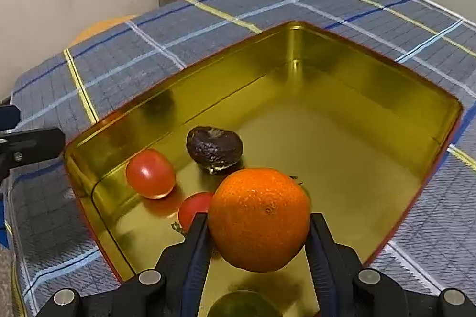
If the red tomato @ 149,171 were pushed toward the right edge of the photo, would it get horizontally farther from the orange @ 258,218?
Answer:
No.
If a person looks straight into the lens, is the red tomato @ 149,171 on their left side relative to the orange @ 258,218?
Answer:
No.
